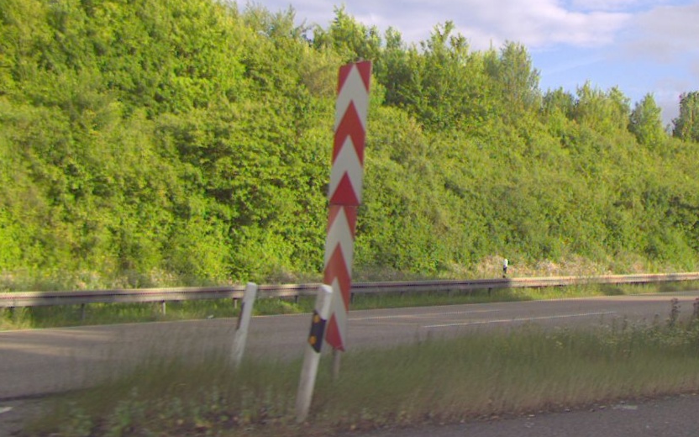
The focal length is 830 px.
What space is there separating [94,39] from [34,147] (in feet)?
27.7

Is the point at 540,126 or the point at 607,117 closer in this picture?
the point at 540,126

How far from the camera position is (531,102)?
178 ft

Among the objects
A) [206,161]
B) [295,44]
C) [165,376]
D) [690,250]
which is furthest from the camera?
[690,250]

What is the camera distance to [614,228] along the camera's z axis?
42974 millimetres

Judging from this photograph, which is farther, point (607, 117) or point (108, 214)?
point (607, 117)

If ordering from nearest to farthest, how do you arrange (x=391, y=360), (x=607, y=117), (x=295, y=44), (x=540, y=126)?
(x=391, y=360), (x=295, y=44), (x=540, y=126), (x=607, y=117)

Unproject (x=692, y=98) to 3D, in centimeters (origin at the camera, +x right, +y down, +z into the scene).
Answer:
(3235, -1083, 7502)

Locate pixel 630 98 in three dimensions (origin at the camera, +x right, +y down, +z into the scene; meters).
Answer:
(23.86, -9.75, 68.09)

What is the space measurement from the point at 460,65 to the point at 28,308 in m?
31.5

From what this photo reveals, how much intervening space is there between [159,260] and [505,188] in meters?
17.0

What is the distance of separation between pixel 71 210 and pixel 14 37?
428 inches

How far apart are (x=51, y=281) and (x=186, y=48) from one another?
60.5 ft

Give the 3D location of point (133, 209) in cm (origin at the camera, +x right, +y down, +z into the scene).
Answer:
(-689, -27, 2760)

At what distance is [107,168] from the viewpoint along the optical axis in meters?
26.3

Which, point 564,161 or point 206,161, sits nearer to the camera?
point 206,161

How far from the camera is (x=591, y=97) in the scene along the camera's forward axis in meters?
59.2

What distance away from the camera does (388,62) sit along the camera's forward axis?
48.9 metres

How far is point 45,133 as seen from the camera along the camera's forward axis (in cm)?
2800

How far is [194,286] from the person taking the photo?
72.7 ft

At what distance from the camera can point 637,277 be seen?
34543mm

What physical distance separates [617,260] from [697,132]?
4245cm

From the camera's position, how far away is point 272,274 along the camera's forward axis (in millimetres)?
27371
